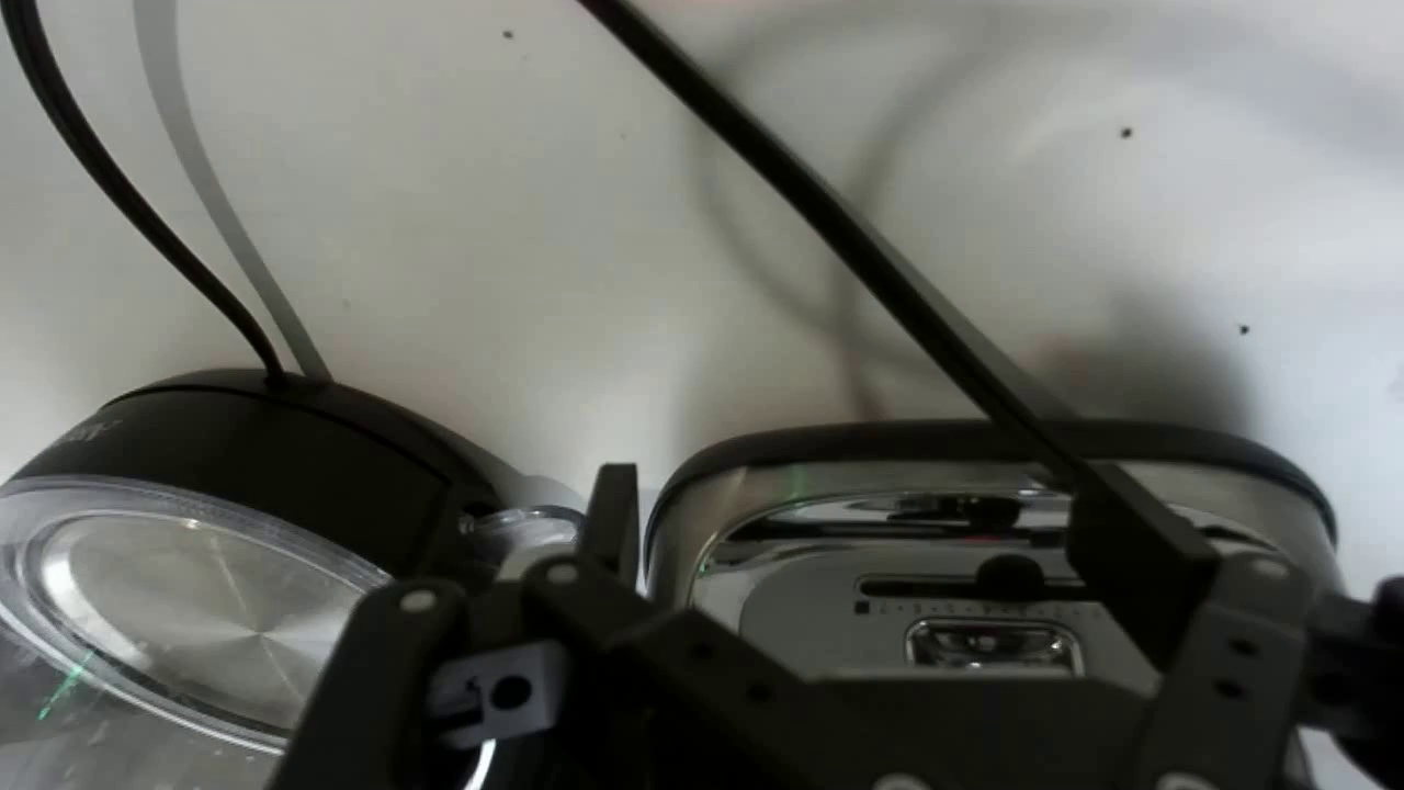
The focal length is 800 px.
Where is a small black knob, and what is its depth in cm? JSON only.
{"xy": [1011, 574], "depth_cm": 18.5}
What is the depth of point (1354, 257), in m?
0.17
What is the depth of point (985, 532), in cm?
19.1
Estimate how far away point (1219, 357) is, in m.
0.20
